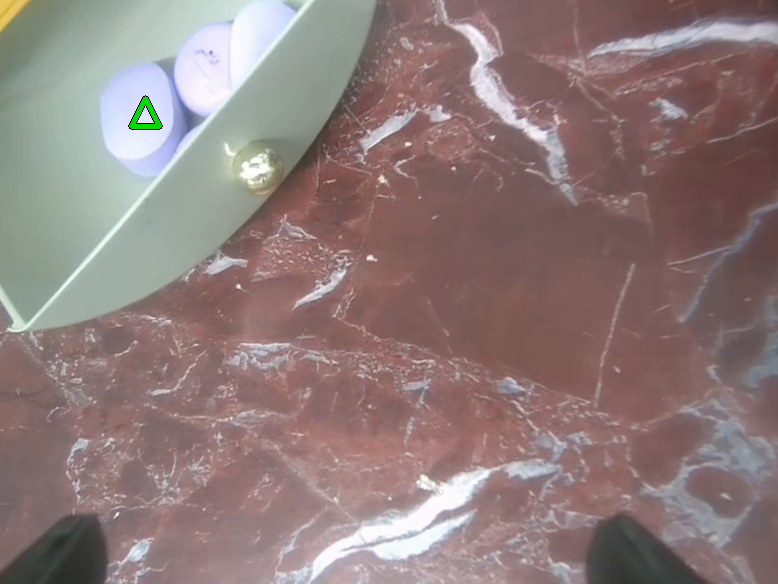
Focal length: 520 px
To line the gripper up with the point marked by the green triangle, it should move 105 mm to the left and 25 mm up.
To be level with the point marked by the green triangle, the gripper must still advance 210 mm.
